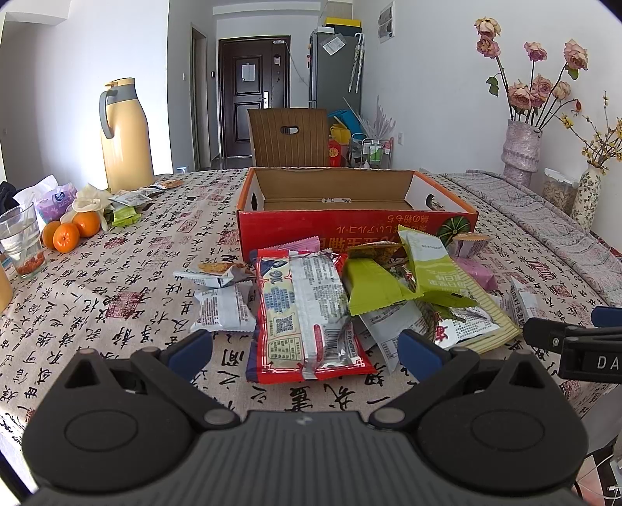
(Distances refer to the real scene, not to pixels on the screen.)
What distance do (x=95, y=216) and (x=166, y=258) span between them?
8.48 inches

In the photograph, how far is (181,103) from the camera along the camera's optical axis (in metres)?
2.663

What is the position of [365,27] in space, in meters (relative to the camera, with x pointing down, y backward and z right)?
(-2.489, -2.323, 0.636)

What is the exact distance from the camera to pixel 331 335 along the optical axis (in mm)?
217

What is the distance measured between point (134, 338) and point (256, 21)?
5.081 metres

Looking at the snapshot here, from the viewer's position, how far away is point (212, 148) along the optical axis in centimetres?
399.1

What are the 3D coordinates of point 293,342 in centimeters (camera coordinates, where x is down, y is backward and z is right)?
(6.1, -21.2, -0.9)

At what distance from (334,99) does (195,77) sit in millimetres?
2057

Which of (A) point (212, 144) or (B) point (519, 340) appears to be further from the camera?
(A) point (212, 144)

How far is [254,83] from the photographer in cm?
409.7

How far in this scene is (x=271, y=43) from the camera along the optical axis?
373.7 centimetres

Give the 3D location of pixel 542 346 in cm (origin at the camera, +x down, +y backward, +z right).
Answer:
(5.6, -13.5, 15.3)

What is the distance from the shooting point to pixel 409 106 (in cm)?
173.4

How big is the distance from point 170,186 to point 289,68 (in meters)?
4.460

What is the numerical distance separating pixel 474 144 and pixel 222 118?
4.264 m

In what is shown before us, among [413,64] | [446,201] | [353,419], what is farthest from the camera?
[413,64]

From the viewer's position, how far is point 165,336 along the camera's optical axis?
0.805 feet

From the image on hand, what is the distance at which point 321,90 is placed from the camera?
2780mm

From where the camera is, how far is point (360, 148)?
2.149 meters

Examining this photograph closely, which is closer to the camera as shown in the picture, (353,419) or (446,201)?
(353,419)

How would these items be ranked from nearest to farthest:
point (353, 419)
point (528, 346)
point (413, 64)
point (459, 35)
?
point (353, 419) → point (528, 346) → point (459, 35) → point (413, 64)

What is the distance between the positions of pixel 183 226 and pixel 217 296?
0.243 m

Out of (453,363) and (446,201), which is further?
(446,201)
